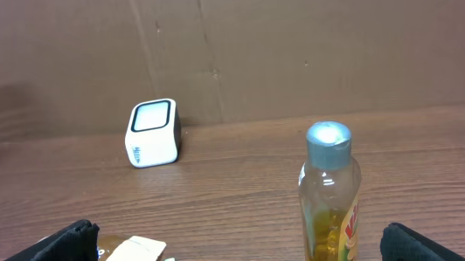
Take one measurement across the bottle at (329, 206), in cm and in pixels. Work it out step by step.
True size ≈ 4.2 cm
Opposite edges: (301, 206), (357, 206)
Size in pixels = 357 − 301 = 56 px
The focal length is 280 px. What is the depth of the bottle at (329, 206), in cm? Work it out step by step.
Depth = focal length × true size / size in pixels = 280 × 4.2 / 56 = 21.0 cm
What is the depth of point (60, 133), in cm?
75.1
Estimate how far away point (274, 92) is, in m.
0.606
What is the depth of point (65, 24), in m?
0.613
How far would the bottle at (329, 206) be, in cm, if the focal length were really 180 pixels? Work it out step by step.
Depth = focal length × true size / size in pixels = 180 × 4.2 / 56 = 13.5 cm
